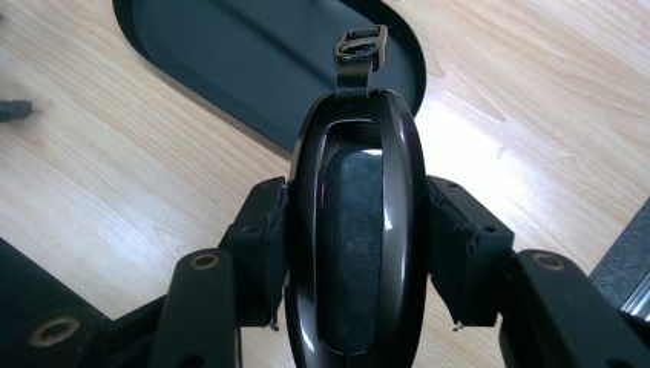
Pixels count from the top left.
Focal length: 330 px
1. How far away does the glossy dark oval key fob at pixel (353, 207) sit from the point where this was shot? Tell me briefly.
Around 0.093 m.
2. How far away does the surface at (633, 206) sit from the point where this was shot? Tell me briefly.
Around 0.312 m.
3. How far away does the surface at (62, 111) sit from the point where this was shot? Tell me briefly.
Around 0.325 m.
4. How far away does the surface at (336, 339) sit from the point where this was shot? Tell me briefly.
Around 0.091 m.
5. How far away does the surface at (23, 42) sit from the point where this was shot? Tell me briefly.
Around 0.324 m.
